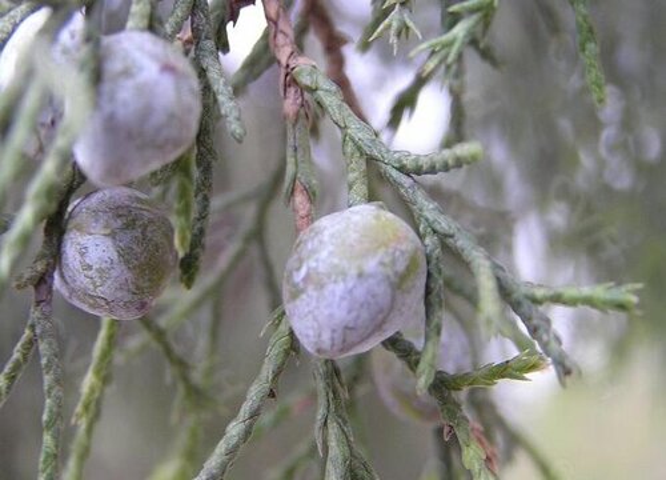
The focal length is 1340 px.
real length of the juniper cone located at column 139, row 110 (centimeters): 1
